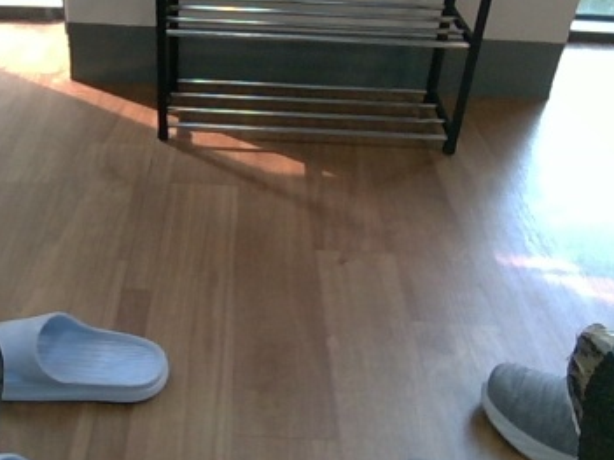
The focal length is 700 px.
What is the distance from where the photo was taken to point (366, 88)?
137.5 centimetres

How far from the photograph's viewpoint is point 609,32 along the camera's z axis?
1.64 m

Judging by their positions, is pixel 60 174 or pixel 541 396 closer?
pixel 541 396

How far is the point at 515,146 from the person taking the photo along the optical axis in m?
1.21

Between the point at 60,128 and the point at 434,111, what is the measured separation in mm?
670

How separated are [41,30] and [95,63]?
33.0 centimetres

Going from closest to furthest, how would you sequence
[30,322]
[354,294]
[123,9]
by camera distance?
[30,322] < [354,294] < [123,9]

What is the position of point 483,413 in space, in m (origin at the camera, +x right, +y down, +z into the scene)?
(0.177, 0.186, 0.745)

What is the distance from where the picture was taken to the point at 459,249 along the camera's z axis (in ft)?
3.15

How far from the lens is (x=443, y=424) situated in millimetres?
731

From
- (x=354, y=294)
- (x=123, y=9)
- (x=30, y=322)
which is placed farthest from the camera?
(x=123, y=9)

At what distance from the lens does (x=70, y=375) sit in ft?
2.21

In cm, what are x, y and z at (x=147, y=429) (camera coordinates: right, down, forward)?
(-15.8, 19.8, 68.5)

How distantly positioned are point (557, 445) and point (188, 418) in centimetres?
35.2

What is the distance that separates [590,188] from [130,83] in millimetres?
822

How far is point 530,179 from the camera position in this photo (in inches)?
44.37

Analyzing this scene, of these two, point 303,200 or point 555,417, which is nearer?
point 555,417

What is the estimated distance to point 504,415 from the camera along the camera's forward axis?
2.354 ft

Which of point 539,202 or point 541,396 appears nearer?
point 541,396

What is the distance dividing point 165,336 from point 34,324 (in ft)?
0.51

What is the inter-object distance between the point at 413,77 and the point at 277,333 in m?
0.74

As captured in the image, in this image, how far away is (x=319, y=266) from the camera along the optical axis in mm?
903

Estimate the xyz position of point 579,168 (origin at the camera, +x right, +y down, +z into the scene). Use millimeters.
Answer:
(429, -99, 1167)
